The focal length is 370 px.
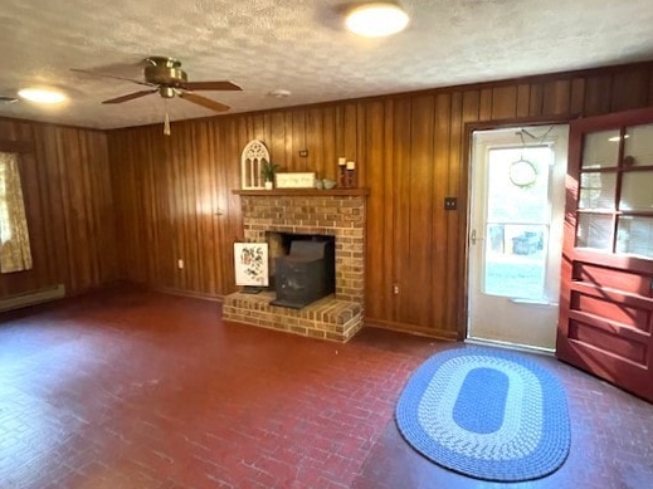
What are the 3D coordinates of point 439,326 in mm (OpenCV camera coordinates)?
(1155, 823, 3660)

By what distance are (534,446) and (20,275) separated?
19.5 ft

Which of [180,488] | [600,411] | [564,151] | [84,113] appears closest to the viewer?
[180,488]

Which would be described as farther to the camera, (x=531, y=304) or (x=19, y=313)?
(x=19, y=313)

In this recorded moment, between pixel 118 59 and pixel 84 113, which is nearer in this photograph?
pixel 118 59

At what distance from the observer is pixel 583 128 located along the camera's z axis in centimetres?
270

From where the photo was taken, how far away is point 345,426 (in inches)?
93.3

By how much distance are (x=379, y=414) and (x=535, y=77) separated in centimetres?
294

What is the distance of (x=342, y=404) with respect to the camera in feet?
8.56

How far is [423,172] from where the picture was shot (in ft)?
11.6

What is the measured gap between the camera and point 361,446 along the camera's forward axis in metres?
2.18

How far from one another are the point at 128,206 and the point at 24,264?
58.0 inches

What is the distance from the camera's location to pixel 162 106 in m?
4.15

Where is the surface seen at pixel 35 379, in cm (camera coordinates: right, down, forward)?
(-231, 107, 314)

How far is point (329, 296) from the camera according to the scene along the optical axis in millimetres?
4235

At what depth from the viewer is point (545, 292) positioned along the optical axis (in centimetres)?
326

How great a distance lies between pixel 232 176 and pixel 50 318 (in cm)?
269

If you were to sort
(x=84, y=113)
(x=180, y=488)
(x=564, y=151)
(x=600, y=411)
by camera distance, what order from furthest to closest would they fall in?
(x=84, y=113)
(x=564, y=151)
(x=600, y=411)
(x=180, y=488)

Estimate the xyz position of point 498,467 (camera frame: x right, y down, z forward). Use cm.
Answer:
(93, 119, 195)

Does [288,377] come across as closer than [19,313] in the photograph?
Yes

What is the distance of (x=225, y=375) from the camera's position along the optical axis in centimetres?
307

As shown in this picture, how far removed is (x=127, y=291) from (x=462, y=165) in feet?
16.8

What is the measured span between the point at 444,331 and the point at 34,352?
3.90 meters
